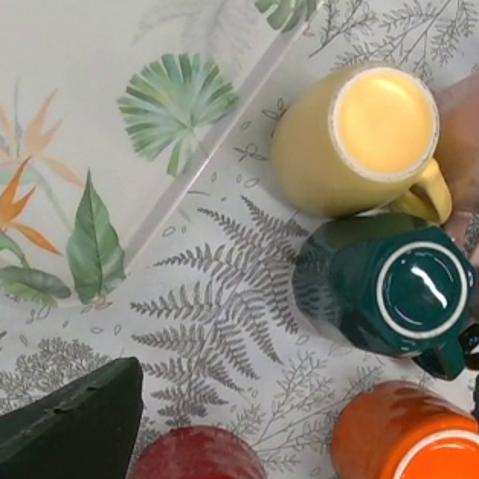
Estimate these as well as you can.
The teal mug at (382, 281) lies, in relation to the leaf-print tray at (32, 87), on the right side of it in the image.
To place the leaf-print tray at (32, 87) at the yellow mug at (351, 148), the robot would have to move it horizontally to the right in the image.
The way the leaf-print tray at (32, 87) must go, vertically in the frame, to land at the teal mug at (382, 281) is down.
